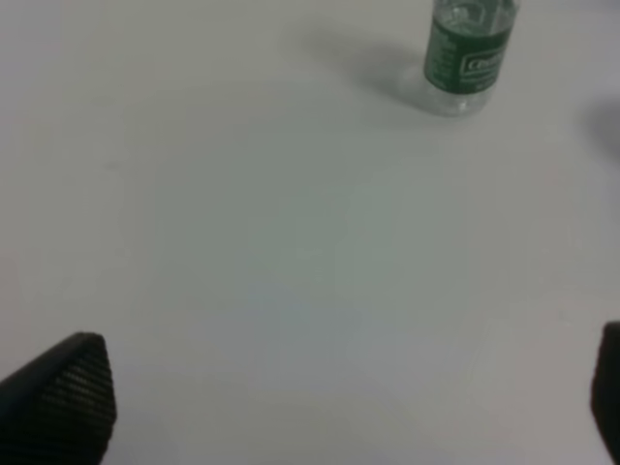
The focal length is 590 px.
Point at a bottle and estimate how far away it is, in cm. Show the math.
Position in the image: (470, 33)
Edges: (429, 49), (502, 61)
Span in pixels = √((502 - 429)² + (61 - 49)²) = 74 px
Real span ≈ 5.4 cm
Depth = focal length · real span / span in pixels = 590 · 5.4 / 74 = 43.1 cm
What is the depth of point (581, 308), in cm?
36.8
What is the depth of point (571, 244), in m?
0.40
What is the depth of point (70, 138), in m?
0.46
